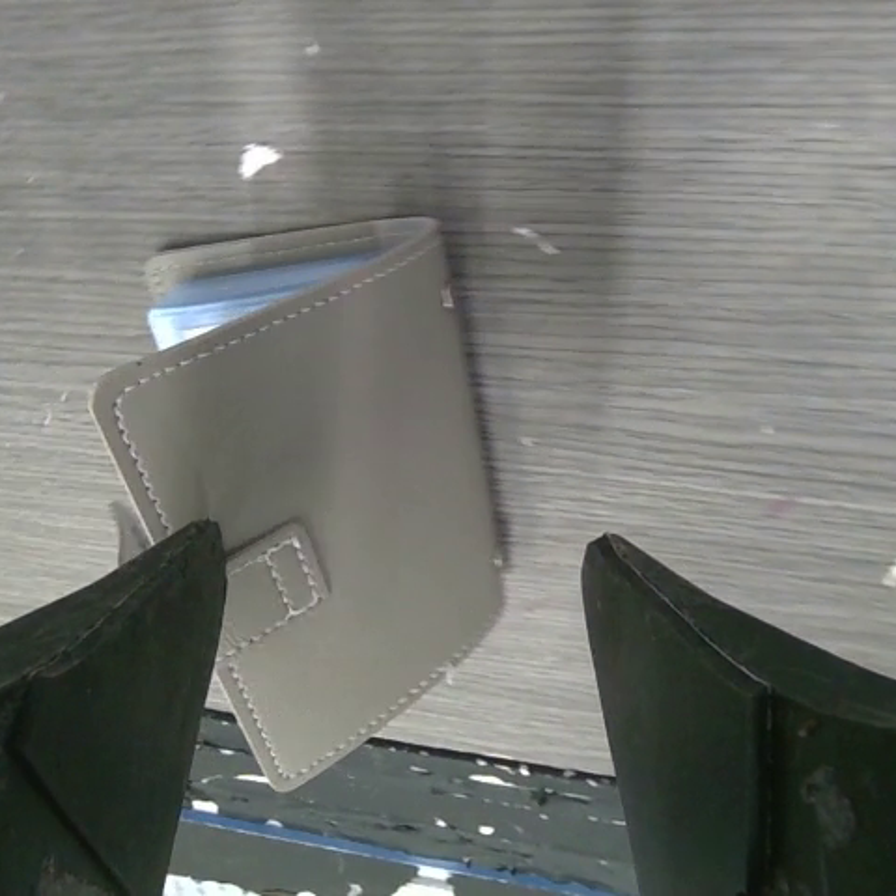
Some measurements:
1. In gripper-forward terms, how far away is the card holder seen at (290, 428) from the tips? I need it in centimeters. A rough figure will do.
2 cm.
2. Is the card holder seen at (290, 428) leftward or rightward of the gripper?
Left.
